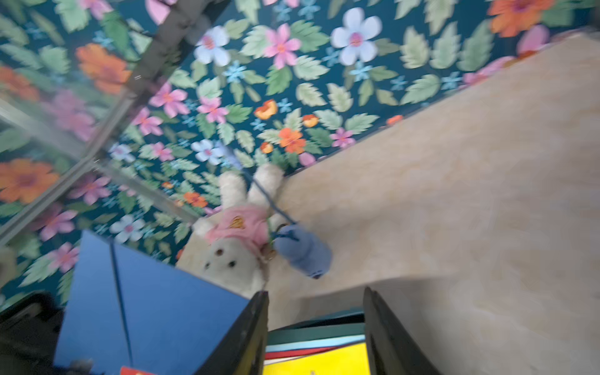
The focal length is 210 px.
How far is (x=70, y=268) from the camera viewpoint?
1.907 ft

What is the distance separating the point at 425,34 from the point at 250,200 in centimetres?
48.2

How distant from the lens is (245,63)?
0.44m

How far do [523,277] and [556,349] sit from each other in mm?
56

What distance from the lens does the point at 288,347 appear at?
0.690 ft

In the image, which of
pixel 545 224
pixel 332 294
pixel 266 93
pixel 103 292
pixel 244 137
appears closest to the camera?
pixel 103 292

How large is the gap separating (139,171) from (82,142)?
151mm

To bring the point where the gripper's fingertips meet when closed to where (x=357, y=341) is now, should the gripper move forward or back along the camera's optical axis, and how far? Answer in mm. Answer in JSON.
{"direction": "forward", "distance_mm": 98}

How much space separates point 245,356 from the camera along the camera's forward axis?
0.07 m

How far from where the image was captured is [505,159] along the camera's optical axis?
28.8 cm

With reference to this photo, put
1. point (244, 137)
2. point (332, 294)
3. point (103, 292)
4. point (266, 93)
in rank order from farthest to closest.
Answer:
point (244, 137)
point (266, 93)
point (332, 294)
point (103, 292)

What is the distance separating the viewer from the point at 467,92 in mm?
399

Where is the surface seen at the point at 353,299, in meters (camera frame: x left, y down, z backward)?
(-0.064, 0.157, -0.303)

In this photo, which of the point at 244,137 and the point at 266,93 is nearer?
the point at 266,93

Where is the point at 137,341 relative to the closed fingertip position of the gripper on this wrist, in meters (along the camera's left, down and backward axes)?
(0.122, 0.053, -0.052)

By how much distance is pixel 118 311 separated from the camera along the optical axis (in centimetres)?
14.6

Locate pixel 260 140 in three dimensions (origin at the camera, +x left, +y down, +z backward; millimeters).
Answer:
(133, -109, -577)

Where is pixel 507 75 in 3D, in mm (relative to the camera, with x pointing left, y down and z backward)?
(-347, -176, -369)

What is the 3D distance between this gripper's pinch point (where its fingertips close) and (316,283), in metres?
0.28

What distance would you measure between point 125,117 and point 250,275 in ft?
1.66

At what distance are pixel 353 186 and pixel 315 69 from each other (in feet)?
0.79

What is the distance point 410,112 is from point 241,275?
483 mm

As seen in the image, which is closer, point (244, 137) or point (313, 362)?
point (313, 362)

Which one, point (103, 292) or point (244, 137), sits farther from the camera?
point (244, 137)

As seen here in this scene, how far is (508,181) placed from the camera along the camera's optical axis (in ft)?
0.89

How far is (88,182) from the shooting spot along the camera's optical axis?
0.65 m

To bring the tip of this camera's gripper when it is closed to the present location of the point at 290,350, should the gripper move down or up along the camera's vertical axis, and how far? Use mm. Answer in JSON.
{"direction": "down", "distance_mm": 105}
